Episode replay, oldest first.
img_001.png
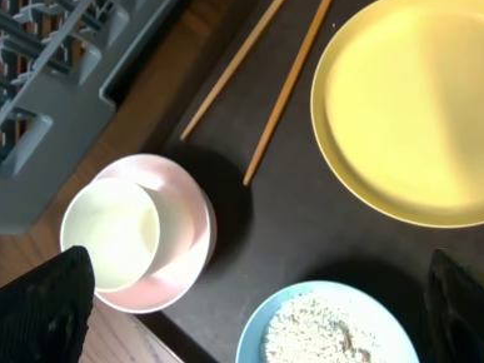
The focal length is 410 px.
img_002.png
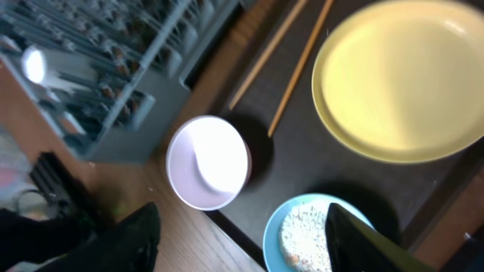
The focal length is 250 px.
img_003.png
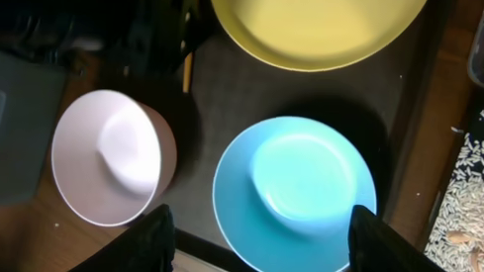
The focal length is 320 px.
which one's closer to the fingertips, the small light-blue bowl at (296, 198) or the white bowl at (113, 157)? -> the small light-blue bowl
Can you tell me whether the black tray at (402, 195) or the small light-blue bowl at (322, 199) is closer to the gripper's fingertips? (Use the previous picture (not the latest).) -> the small light-blue bowl
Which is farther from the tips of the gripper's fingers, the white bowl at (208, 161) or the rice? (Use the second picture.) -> the white bowl
